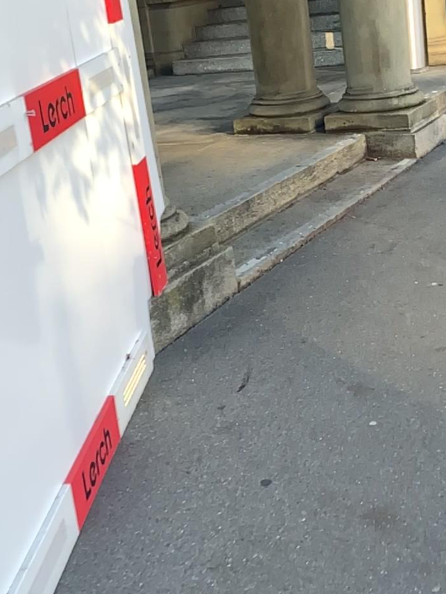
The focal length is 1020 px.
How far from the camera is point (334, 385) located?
3370 mm

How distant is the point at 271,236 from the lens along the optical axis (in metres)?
4.84

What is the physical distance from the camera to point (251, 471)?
9.61ft

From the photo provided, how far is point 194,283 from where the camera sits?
13.6ft

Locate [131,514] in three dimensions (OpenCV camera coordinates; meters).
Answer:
(-0.24, 0.57, 2.81)

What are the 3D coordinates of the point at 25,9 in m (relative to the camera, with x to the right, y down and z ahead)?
(-0.52, -0.75, 2.64)

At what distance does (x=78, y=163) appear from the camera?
120 inches

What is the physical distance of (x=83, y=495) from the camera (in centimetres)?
287

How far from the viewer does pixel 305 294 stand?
4.18m

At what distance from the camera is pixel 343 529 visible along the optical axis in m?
2.61

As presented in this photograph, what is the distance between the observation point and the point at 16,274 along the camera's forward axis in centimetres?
250
